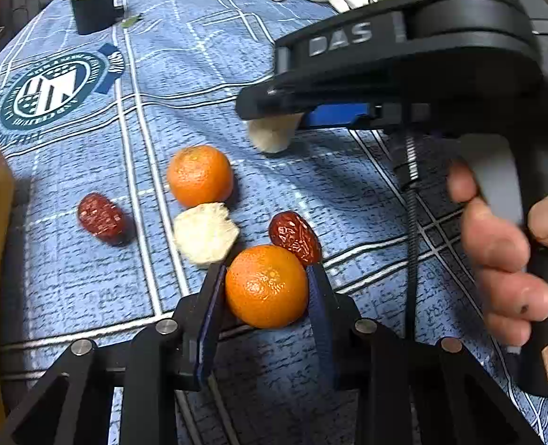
Question: The orange at (266,286) or the red date at (294,239): which one is nearer the camera?
Answer: The orange.

Question: The surface at (78,314) and the blue plaid cloth at (167,86): which one is nearer to the camera?
Answer: The surface at (78,314).

Question: I'd like the distance from the camera to the surface at (112,320).
Answer: 115 mm.

Question: The surface at (127,174) or the surface at (99,88), which one's closer?
Answer: The surface at (127,174).

